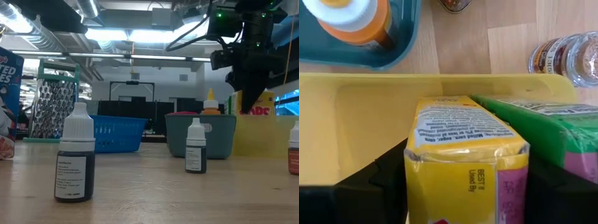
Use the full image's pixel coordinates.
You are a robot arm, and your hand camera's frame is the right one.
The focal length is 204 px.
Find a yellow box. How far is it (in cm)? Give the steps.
Position in the image: (458, 146)
Endpoints: (404, 160), (528, 160)
Apparent size = 528 − 404 = 124 px
Real size ≈ 3.9 cm
Distance from the camera = focal length × real size ÷ apparent size = 204 × 3.9 ÷ 124 = 6.4 cm
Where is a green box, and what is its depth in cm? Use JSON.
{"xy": [562, 133], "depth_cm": 7.3}
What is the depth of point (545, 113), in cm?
9.0
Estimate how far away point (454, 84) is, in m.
0.177
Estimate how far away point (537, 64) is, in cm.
17.6
